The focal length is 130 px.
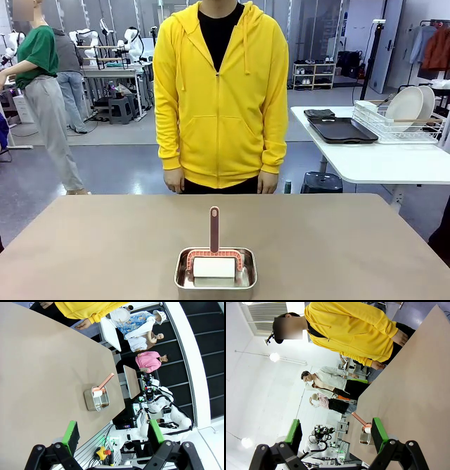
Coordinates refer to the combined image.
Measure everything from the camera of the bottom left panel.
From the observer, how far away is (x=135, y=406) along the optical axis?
7.080 ft

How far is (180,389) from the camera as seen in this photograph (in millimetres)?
3408

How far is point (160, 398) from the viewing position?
1.21 meters

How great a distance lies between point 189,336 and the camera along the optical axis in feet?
9.63

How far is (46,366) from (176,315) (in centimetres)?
390.6

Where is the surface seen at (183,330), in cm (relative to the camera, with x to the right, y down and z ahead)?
(205.0, -164.5, 298.0)

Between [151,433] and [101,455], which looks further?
[101,455]

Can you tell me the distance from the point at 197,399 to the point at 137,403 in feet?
7.35

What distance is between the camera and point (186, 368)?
322.5cm

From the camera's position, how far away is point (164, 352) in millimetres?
3431

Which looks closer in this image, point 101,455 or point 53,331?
point 53,331

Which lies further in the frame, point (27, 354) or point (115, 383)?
point (115, 383)

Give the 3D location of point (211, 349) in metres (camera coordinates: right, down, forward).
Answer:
(2.838, -1.088, 2.708)

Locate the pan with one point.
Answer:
[97,400]

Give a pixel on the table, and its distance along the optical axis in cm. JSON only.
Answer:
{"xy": [42, 372], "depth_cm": 40.3}

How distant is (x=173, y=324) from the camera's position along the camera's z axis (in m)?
3.14

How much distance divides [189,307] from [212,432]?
12.268ft

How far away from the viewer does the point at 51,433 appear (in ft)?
1.25

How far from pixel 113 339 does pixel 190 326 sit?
2.90 m
